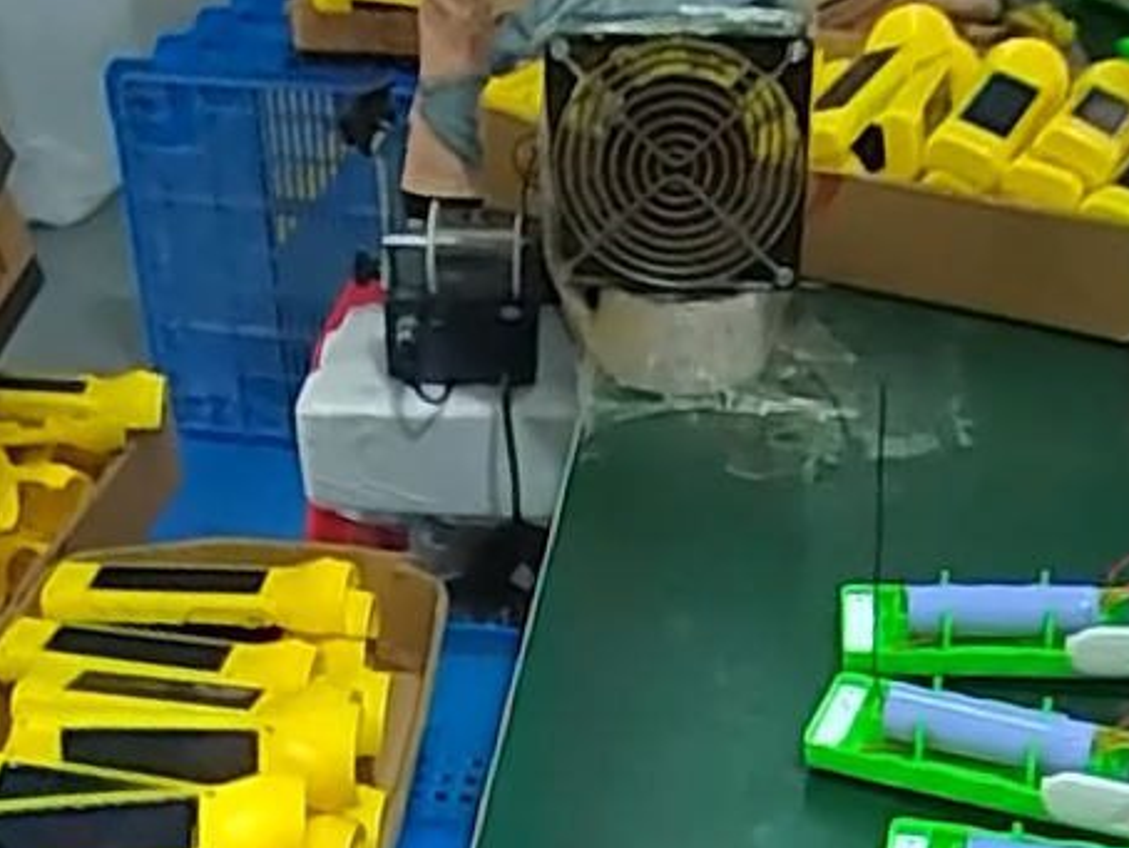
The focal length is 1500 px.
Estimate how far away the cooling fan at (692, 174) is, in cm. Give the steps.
Opposite edges: (678, 10), (680, 303)
Physical span ≈ 13.6 cm
Span in pixels = √((680 − 678)² + (303 − 10)²) = 293 px
Depth = focal length × physical span / span in pixels = 1500 × 13.6 / 293 = 69.6 cm
